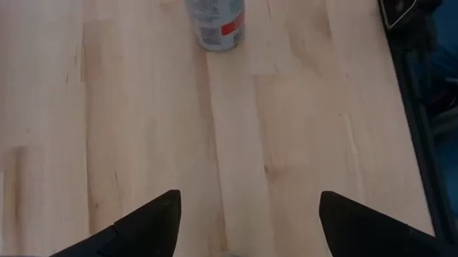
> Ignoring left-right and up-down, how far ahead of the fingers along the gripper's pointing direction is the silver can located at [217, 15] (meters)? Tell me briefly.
Around 0.177 meters forward.
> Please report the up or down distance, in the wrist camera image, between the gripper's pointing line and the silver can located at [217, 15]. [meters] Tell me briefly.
Estimate: 0.089 meters up.
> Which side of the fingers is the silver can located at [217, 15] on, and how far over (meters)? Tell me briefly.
Estimate: 0.020 meters left.
